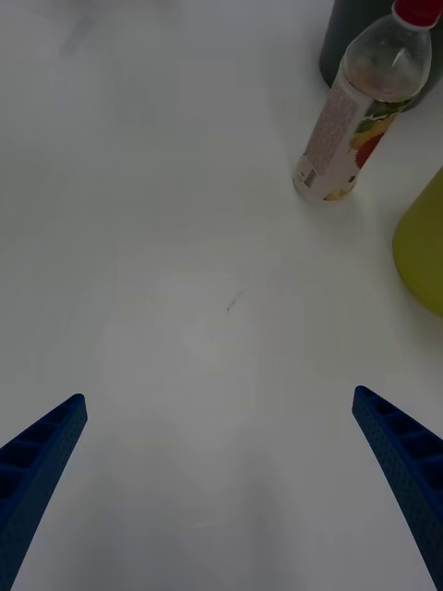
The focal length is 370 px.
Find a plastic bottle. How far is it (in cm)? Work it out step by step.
Location: (360, 112)
Opposite edges: (334, 79), (399, 112)
Apparent span = √((399 - 334)² + (112 - 79)²) = 73 px
True span ≈ 6.1 cm
Distance from the camera = focal length · true span / apparent span = 370 · 6.1 / 73 = 30.9 cm
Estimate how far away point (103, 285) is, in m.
0.338
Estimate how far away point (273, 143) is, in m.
0.434
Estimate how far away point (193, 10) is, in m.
0.499
